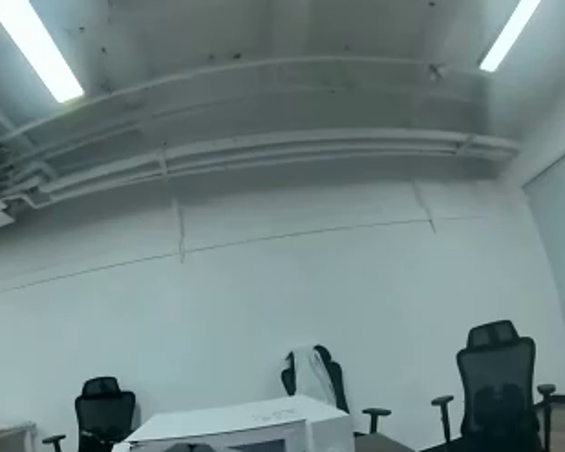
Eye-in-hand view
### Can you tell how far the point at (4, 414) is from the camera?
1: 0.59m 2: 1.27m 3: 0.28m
2

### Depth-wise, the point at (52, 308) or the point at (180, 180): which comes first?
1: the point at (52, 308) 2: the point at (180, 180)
1

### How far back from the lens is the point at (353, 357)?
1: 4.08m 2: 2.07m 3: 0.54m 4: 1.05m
2

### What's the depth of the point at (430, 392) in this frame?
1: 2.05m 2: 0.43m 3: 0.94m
1

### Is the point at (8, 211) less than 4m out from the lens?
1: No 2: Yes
2

